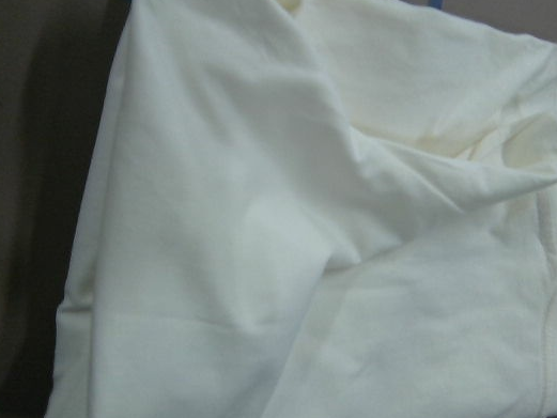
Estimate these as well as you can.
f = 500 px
Estimate the camera's range to the point at [84, 331]. I need it in m. Just the number.
=> 0.202
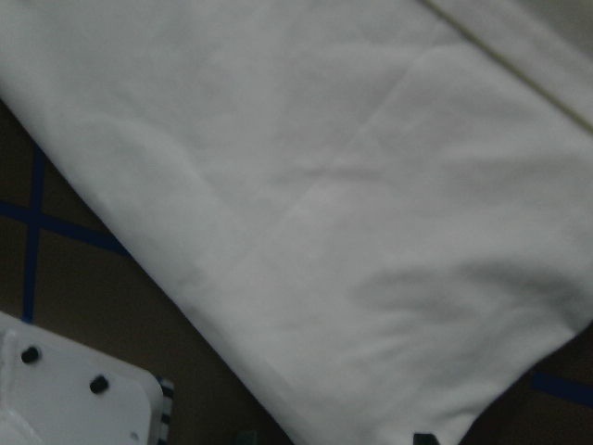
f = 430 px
Estimate the camera's range to the point at [264, 386]. I need it in m. Just the number.
=> 0.220
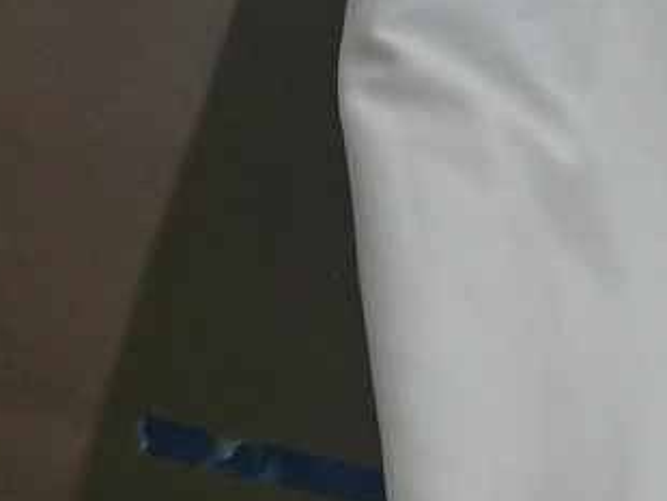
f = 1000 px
Estimate the camera's range to the point at [519, 484]. I need it in m. Just the number.
=> 0.183
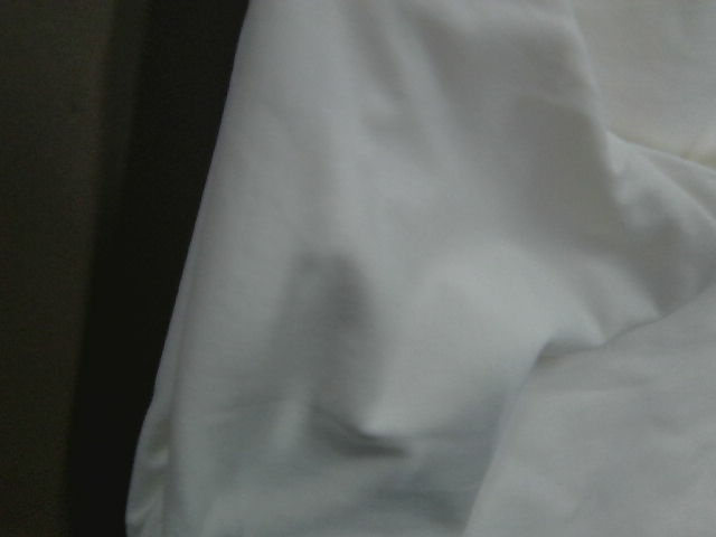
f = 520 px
Estimate the camera's range to the point at [83, 265]. I need it in m. Just the number.
=> 0.132
